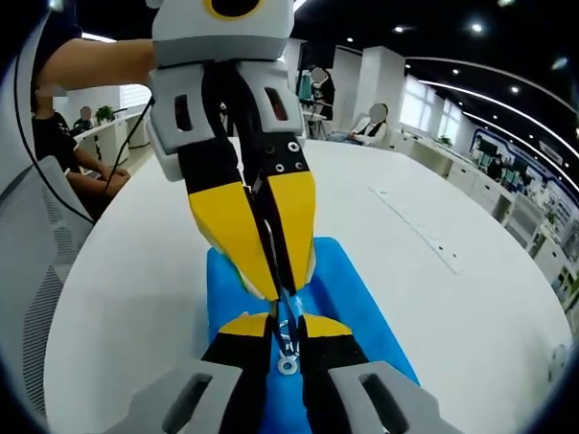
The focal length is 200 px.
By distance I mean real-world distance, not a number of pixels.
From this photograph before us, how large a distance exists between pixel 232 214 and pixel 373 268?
0.225 meters

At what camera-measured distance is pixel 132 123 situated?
266.1 centimetres

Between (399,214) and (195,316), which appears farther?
(399,214)

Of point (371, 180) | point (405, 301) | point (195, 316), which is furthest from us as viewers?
point (371, 180)

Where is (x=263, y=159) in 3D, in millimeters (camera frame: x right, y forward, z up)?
(-11, 81, 24)

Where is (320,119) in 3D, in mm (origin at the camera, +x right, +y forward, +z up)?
(382, 2269, 1201)

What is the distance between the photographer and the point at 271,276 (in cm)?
7.3

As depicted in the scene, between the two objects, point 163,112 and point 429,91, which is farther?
point 429,91

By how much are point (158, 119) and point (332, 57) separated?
1.961m

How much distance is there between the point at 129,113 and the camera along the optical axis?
2917 mm

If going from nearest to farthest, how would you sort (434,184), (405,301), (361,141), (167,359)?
1. (167,359)
2. (405,301)
3. (434,184)
4. (361,141)

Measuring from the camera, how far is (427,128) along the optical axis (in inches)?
177.45

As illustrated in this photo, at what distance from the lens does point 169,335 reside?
0.135 m

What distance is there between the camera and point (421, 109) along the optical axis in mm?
4175

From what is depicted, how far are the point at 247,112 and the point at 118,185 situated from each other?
842 millimetres

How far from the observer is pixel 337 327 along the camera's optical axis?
8.7 centimetres

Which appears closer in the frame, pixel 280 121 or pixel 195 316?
pixel 280 121

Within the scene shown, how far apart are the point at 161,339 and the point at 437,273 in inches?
14.12

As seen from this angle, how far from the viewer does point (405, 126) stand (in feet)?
13.948

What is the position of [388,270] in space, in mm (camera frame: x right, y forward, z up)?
(132, 241, -70)

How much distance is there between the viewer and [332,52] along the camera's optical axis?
135.3cm

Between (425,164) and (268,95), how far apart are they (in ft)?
10.921

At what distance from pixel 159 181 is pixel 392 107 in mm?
4690
